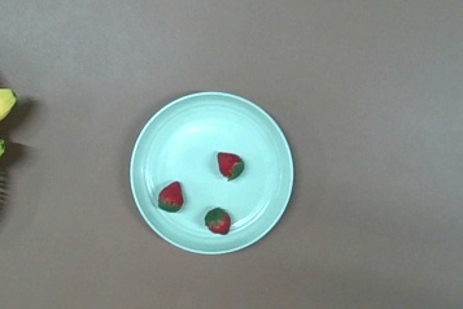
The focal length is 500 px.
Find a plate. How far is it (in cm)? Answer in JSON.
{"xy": [200, 125], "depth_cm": 62.3}
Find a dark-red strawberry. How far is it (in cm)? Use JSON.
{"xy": [232, 165], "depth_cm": 60.5}
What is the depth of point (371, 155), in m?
0.63
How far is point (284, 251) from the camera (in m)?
0.65
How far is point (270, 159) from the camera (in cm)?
62.6
